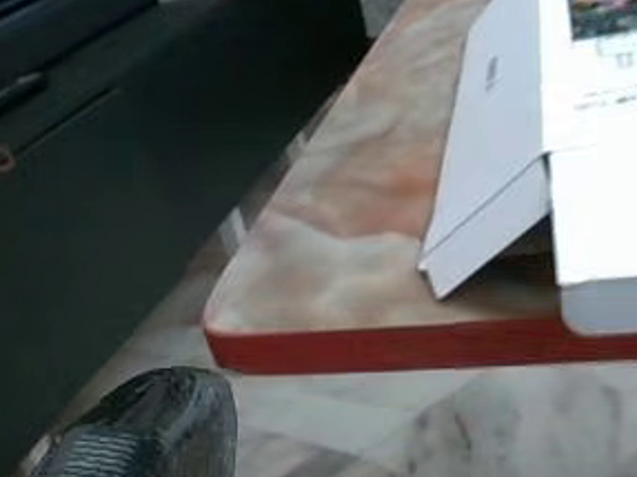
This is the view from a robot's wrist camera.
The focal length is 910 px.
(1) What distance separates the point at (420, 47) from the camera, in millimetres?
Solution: Roughly 551 millimetres.
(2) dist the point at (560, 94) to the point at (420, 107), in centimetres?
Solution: 14 centimetres or so.
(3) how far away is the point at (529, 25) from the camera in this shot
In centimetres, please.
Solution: About 42 centimetres from the camera.
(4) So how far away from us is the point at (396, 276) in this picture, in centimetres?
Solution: Estimated at 32 centimetres.
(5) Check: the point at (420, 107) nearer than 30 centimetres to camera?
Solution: No
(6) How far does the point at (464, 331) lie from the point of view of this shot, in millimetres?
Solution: 278 millimetres or so.
